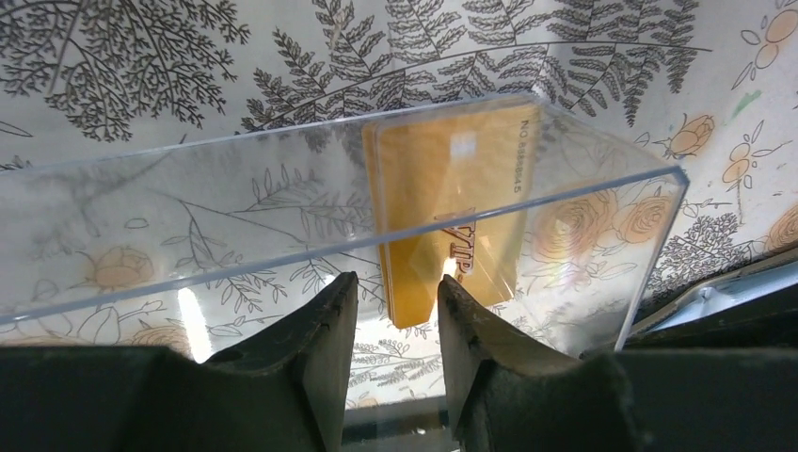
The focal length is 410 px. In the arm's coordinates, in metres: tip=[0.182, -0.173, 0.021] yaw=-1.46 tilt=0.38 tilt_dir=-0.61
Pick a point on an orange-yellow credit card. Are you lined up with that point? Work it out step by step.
Orange-yellow credit card: pixel (450, 154)
Where the gripper would land: (394, 279)
Error right in the image ≈ 0.019 m
Error up in the image ≈ 0.046 m
Image right, in the arm's axes = (cos(yaw), sin(yaw)) = (cos(-1.46), sin(-1.46)) = (0.111, -0.994)
Image up, in the arm's axes = (-sin(yaw), cos(yaw)) = (0.994, 0.111)
Move = error right * image right + error up * image up = 0.019 * (0.111, -0.994) + 0.046 * (0.994, 0.111) = (0.048, -0.014) m
New position = tip + move = (0.182, -0.173) + (0.048, -0.014) = (0.230, -0.187) m
Length of the move = sqrt(0.048^2 + (-0.014)^2) = 0.050 m
Lined up (within 0.02 m)? 0.050 >= 0.02, so no
